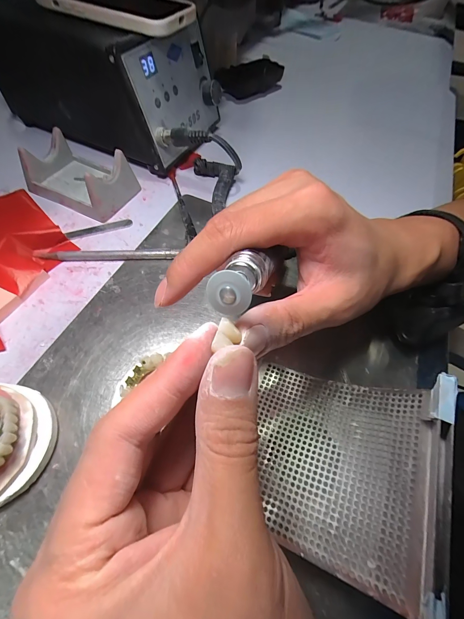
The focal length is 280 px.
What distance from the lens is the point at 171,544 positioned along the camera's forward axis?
7.9 cm

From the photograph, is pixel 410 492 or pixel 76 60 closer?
pixel 410 492

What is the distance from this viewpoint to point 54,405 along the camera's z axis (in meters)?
0.193

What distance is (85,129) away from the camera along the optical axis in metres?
0.332

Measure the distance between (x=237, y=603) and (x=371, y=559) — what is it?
0.097m

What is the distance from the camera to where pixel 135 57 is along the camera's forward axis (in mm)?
261

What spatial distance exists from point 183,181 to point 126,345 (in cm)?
21.2

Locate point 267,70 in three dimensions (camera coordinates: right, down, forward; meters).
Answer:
(0.061, -0.408, 0.486)

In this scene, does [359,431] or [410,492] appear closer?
[410,492]

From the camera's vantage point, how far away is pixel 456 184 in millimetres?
448

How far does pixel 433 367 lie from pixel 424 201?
3.142ft

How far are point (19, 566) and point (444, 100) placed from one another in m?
1.148

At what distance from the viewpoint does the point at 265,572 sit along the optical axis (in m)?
0.071

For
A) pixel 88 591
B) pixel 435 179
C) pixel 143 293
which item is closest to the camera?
pixel 88 591

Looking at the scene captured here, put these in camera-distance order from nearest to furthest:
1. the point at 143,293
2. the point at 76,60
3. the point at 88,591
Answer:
the point at 88,591 → the point at 143,293 → the point at 76,60

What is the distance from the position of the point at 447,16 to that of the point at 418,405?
1.287 metres

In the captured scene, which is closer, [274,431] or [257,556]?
[257,556]

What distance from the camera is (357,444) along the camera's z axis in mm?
163

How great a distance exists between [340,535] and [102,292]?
9.13 inches

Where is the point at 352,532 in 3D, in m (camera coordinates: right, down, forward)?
(0.059, 0.109, 0.139)

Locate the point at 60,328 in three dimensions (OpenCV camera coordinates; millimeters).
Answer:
(-135, 15, 224)

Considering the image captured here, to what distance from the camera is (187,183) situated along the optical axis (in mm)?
333

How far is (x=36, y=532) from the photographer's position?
15.8 centimetres
